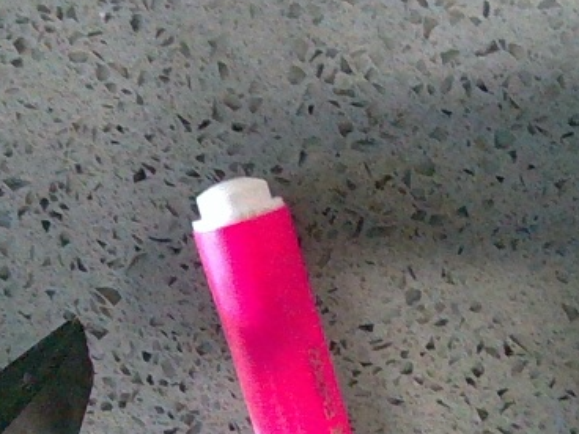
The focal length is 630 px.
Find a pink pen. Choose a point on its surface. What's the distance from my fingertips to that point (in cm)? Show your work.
Where the fingertips would meet: pixel (333, 343), depth ≈ 10.0 cm
Pink pen: pixel (246, 238), depth ≈ 9.1 cm
Ahead = object depth − fingertip depth = 9.1 − 10.0 = -0.9 cm
Right of the fingertips ≈ -1.3 cm
Down from the fingertips ≈ -1.7 cm
Distance = √(ahead² + right² + down²) = √((-0.9)² + (-1.3)² + (-1.7)²) = 2.3 cm
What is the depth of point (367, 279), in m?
0.102
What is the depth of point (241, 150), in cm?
10.2
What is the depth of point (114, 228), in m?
0.106
